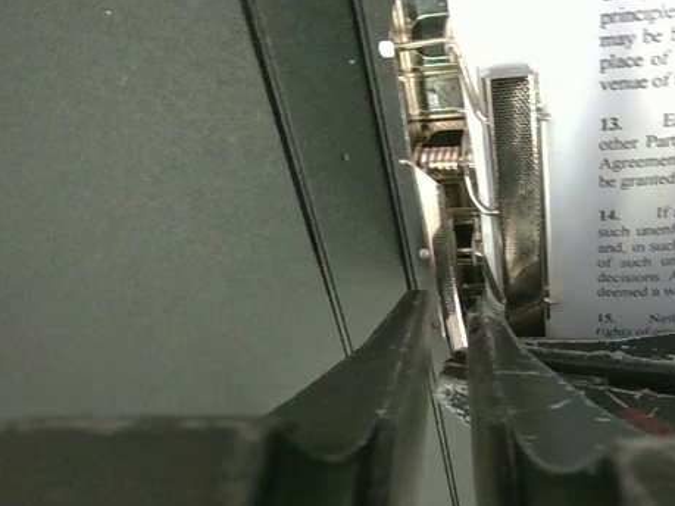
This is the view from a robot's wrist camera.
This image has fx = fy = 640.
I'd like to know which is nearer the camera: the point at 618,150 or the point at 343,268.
The point at 618,150.
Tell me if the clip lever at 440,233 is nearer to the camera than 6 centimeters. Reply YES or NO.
NO.
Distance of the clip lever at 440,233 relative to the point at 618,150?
~4 centimeters
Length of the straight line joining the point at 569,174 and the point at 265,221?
Approximately 7 centimeters.
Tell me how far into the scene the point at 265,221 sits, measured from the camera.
The point at 265,221 sits about 15 centimeters away.
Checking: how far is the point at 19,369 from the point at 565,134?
Straight line: 16 centimeters.
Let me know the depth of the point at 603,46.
About 11 centimeters.
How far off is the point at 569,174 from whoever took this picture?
About 13 centimeters.
